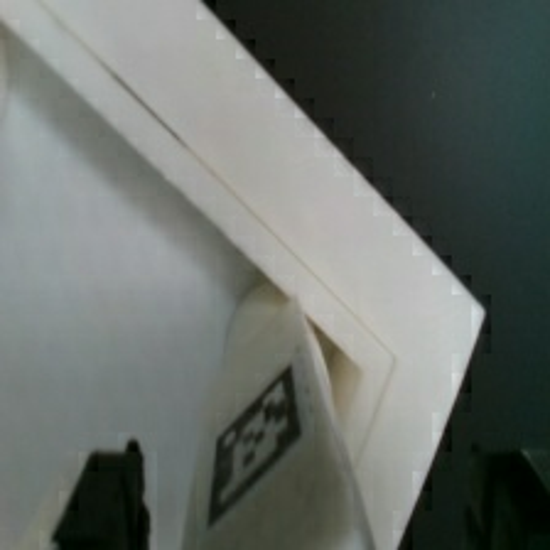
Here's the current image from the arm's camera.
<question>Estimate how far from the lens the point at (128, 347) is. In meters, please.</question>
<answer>The depth is 0.134 m.</answer>
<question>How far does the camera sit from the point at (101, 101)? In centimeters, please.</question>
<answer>It's 10.0 cm away.</answer>
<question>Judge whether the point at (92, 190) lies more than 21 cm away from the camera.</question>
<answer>nope</answer>
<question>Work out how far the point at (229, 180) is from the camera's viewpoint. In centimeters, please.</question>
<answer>It's roughly 10.5 cm from the lens.</answer>
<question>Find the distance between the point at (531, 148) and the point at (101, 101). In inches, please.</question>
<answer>About 5.6 in apart.</answer>
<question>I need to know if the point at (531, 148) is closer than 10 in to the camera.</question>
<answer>yep</answer>
